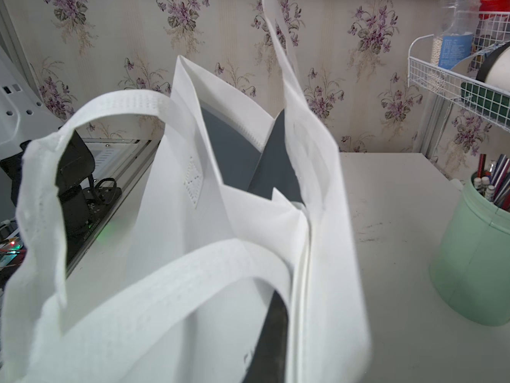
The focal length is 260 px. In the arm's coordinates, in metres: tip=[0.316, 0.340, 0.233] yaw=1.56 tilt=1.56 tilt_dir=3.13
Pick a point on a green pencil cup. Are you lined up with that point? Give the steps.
Green pencil cup: pixel (496, 250)
Spot straight below the gripper: (289, 301)
Error right in the image ≈ 0.239 m
Error up in the image ≈ 0.152 m
Image right, in the arm's axes = (cos(yaw), sin(yaw)) = (cos(1.56), sin(1.56)) = (0.011, 1.000)
Image up, in the arm's axes = (-sin(yaw), cos(yaw)) = (-1.000, 0.011)
Move = error right × image right + error up × image up = 0.239 × (0.011, 1.000) + 0.152 × (-1.000, 0.011) = (-0.149, 0.241) m
Goal = tip + move = (0.316, 0.340) + (-0.149, 0.241) = (0.167, 0.581) m
Length of the move = √((-0.149)² + 0.241²) = 0.283 m
Lined up (within 0.02 m)? 0.283 ≥ 0.02, so no
